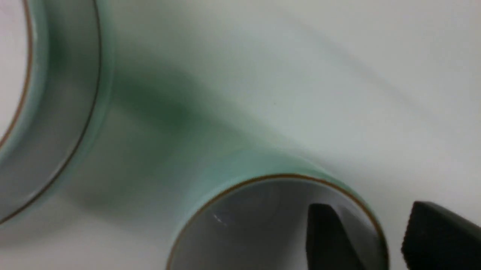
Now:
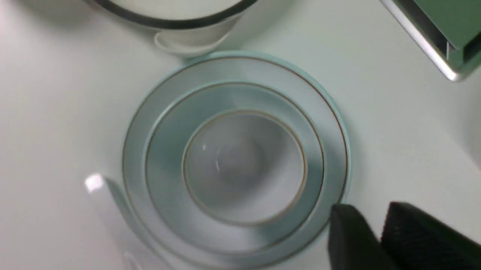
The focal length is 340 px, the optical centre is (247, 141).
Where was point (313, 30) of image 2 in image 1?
out of view
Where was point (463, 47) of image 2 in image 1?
out of view
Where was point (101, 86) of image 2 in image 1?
out of view
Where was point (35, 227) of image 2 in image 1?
out of view
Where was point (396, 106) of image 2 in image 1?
out of view
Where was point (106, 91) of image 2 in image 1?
out of view
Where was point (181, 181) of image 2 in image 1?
out of view
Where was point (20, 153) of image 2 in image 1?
out of view
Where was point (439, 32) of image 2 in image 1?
out of view
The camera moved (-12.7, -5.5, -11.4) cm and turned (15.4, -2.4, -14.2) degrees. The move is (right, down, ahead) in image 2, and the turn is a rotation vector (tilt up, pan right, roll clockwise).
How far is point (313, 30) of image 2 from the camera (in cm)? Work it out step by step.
In image 1: out of view, so can't triangulate
Depth ≈ 28.4 cm
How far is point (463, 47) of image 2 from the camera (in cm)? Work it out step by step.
In image 1: out of view, so can't triangulate
Depth ≈ 29.5 cm
